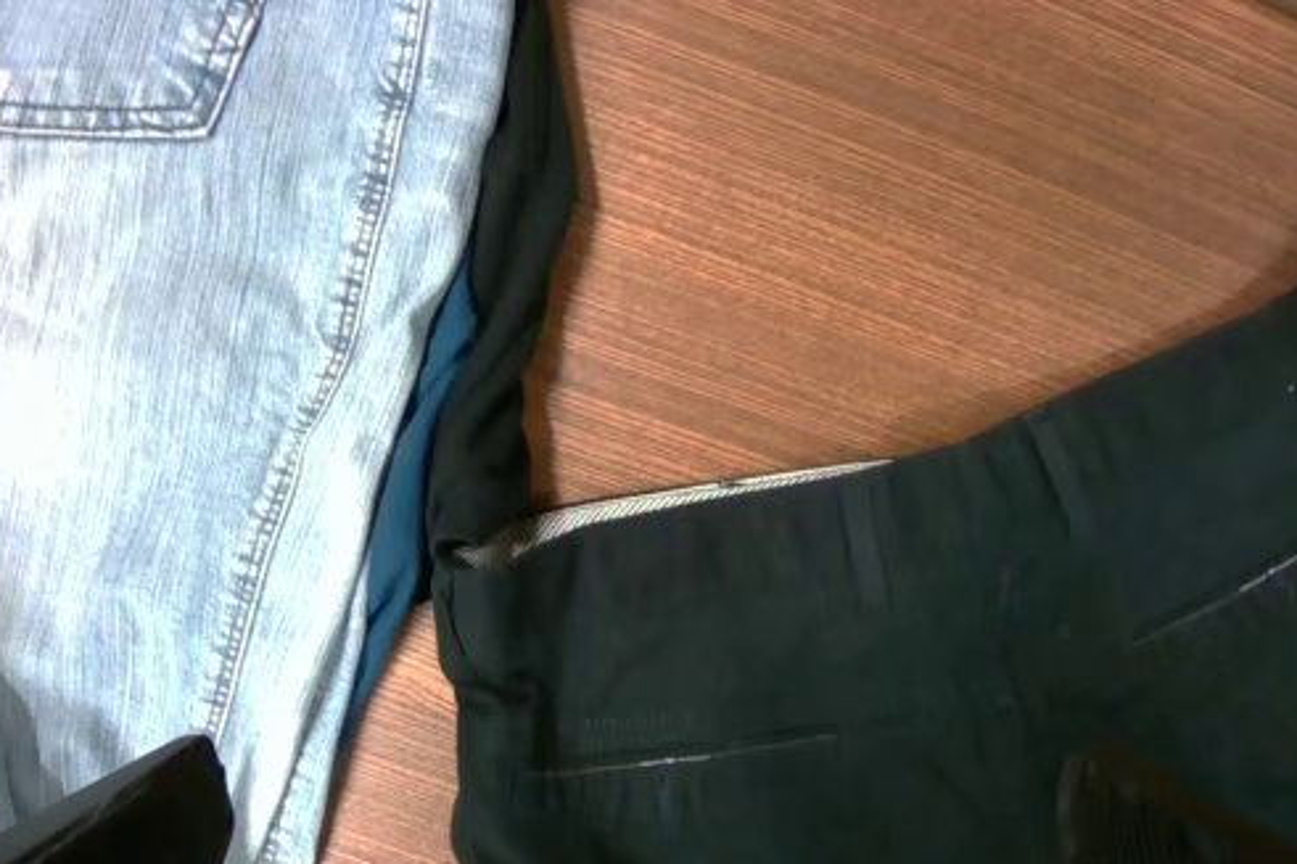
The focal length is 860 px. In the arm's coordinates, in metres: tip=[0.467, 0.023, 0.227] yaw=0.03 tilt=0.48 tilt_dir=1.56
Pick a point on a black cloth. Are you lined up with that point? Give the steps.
Black cloth: pixel (785, 677)
Spot straight below the gripper: (631, 578)
Offset right in the image ~ 0.060 m
Offset up in the image ~ -0.037 m
Image right, in the arm's axes = (cos(yaw), sin(yaw)) = (cos(0.03), sin(0.03)) = (1.000, 0.030)
Image up, in the arm's axes = (-sin(yaw), cos(yaw)) = (-0.030, 1.000)
Move = offset right * image right + offset up * image up = 0.060 * (1.000, 0.030) + (-0.037) * (-0.030, 1.000) = (0.061, -0.035) m
Target = tip + move = (0.467, 0.023) + (0.061, -0.035) = (0.528, -0.012) m
Length of the move = sqrt(0.061**2 + (-0.035)**2) = 0.070 m
Lined up (within 0.02 m)? 0.070 >= 0.02, so no
